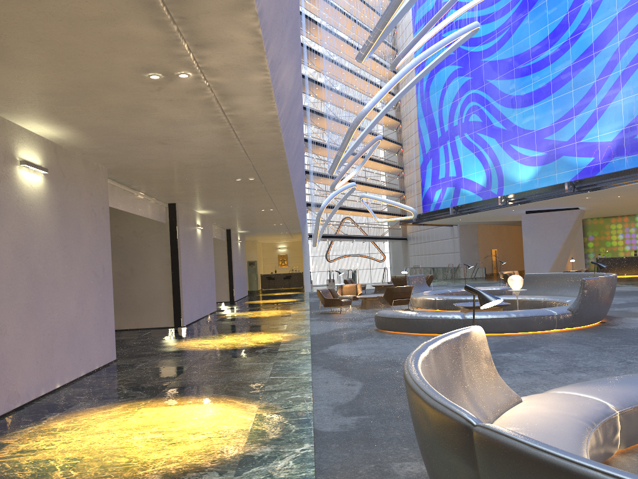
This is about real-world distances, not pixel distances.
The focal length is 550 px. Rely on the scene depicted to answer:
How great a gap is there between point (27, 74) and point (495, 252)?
1851 inches

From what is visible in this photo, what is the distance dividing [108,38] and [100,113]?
2263 mm

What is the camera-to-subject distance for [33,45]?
4582 mm

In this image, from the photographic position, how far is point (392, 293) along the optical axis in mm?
16124

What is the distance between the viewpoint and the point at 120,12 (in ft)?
13.4

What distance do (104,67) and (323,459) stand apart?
4.00 meters

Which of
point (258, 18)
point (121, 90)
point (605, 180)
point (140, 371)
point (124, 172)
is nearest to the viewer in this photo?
point (258, 18)

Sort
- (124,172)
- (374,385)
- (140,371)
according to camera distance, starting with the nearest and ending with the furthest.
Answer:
(374,385) → (140,371) → (124,172)

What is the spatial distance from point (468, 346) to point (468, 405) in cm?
47

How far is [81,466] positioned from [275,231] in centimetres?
2529

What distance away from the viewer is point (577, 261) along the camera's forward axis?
125 feet

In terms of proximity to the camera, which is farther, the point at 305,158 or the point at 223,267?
the point at 305,158

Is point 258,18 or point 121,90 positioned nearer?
point 258,18

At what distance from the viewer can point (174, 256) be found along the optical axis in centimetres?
1526

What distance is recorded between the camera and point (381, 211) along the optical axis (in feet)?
181

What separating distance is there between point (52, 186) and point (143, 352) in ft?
13.7

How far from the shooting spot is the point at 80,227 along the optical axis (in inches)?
339

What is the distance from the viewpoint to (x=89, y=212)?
8991 mm

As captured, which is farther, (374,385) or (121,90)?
(374,385)

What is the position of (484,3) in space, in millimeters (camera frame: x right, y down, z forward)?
(9942, -15307, 33187)

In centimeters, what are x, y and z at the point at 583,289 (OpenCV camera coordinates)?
(508, 59, 1060)

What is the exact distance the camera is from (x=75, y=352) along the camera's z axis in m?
8.19

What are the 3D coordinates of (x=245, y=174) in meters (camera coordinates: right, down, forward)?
(-1.52, -1.73, 11.37)
